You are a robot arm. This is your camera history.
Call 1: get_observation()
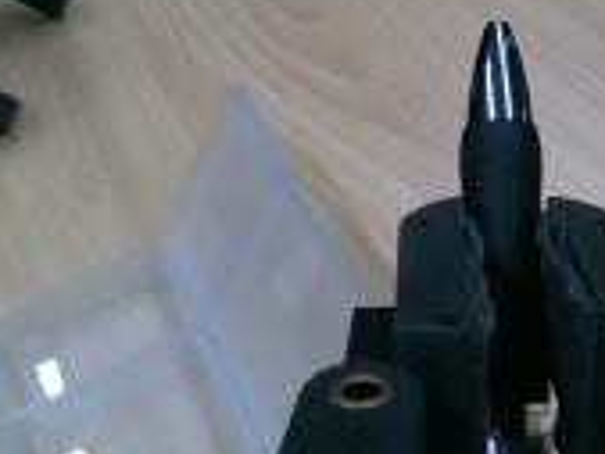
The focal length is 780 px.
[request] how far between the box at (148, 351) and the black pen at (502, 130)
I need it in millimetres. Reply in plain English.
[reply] About 219 millimeters.
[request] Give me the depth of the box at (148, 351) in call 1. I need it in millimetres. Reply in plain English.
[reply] 290 millimeters.
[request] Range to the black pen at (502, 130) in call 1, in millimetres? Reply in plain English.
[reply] I'd estimate 92 millimeters.
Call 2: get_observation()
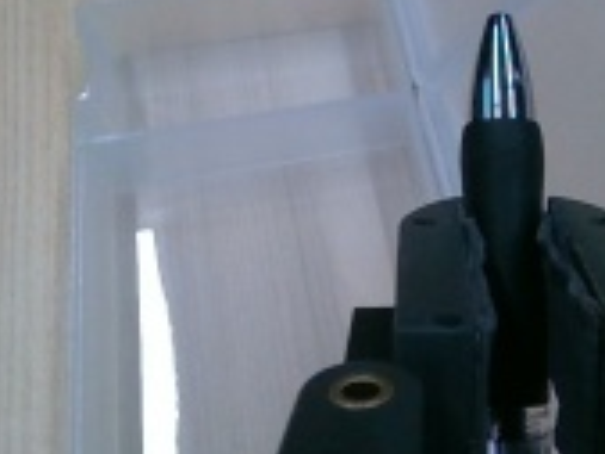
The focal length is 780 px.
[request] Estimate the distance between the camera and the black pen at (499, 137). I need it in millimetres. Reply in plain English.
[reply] Around 92 millimeters.
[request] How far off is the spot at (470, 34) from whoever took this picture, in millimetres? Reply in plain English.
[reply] Its depth is about 193 millimeters.
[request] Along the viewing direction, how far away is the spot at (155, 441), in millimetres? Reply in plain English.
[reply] Roughly 156 millimeters from the viewpoint.
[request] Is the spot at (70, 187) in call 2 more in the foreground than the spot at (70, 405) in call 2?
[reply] no
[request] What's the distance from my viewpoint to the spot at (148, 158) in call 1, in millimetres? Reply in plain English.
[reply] Around 349 millimeters.
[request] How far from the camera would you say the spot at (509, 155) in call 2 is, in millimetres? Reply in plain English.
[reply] 91 millimeters from the camera.
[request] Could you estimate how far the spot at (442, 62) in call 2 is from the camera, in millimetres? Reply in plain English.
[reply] It's about 190 millimeters away.
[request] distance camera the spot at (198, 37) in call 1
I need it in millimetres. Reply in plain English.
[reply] Somewhere near 393 millimeters.
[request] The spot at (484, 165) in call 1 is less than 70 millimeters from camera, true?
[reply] no
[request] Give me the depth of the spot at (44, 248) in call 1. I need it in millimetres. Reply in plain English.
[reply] I'd say 330 millimeters.
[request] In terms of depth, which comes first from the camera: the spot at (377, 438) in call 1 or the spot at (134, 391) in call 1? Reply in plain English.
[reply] the spot at (377, 438) in call 1
